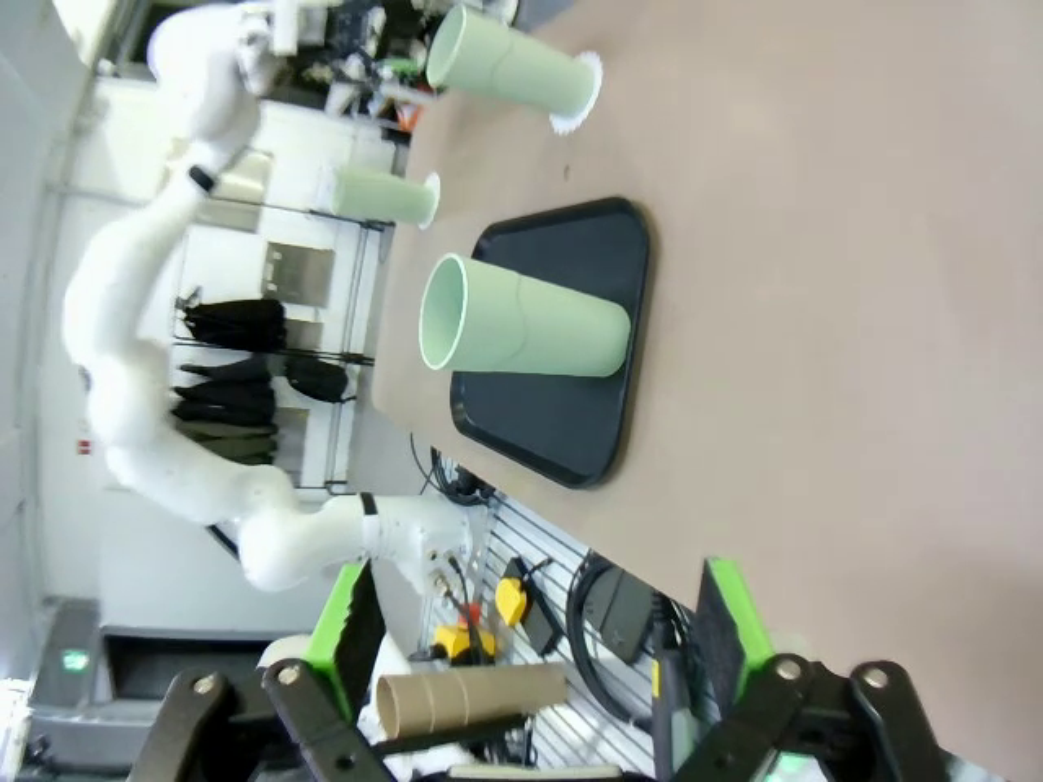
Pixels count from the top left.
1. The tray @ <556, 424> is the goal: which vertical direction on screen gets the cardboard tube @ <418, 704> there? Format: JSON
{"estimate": "up"}
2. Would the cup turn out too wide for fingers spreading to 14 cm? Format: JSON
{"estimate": false}
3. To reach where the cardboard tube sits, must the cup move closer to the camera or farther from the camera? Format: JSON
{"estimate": "farther"}
